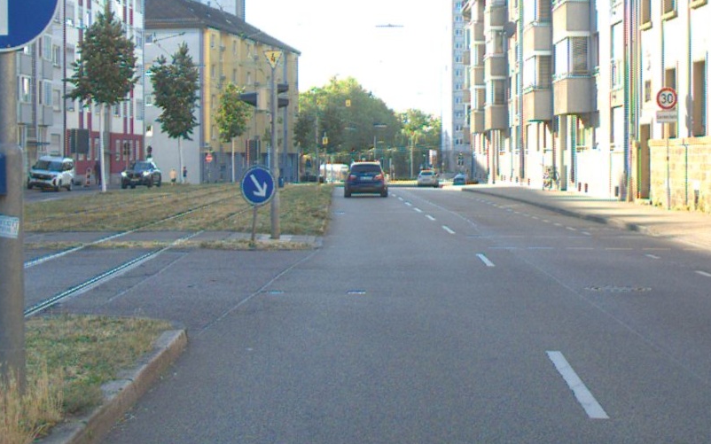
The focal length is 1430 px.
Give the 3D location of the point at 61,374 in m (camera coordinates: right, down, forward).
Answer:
(-1.82, 0.90, 8.97)

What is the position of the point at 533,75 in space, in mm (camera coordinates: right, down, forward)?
(7913, -6187, 63185)

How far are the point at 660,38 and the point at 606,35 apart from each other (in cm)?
830

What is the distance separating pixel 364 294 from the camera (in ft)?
52.1

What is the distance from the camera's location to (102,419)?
25.5 feet

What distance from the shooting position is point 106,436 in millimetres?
7725

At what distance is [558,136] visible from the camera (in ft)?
201

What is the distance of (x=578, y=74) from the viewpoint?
53449mm

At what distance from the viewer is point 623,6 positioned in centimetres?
4627

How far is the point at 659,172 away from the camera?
41.9m

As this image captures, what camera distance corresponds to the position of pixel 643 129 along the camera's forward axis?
4473 cm

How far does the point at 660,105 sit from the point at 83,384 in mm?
32424

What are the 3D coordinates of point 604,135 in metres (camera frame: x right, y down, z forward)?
(8.81, -2.93, 50.45)

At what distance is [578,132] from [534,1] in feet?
28.5

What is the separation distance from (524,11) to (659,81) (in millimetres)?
31794

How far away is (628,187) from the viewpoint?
46.1m

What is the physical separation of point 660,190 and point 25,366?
34.2 metres

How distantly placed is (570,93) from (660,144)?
12.4m
